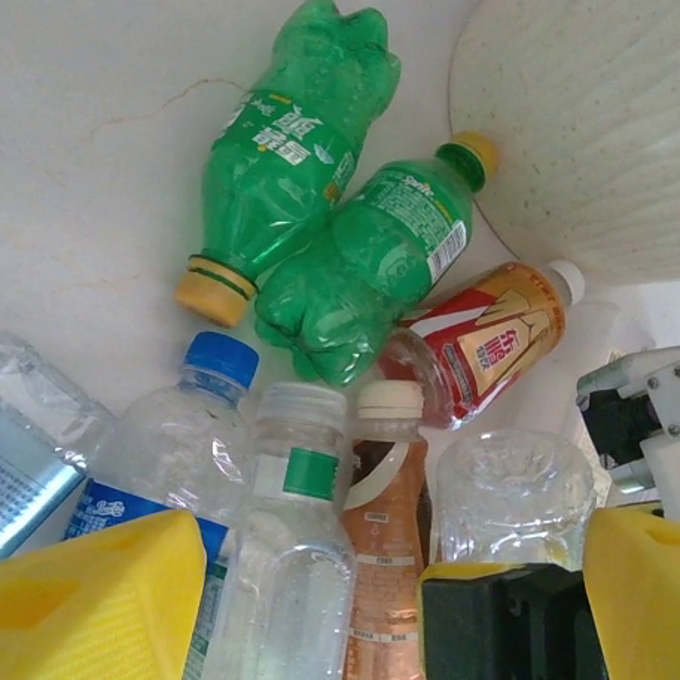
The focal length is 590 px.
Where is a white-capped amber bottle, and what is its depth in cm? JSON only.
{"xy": [383, 531], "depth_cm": 26.0}
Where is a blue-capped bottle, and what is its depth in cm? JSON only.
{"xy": [189, 412], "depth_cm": 23.1}
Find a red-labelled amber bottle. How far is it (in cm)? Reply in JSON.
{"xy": [479, 337], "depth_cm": 28.6}
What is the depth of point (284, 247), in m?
0.26
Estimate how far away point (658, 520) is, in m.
0.08
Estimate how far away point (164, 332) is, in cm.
26.6
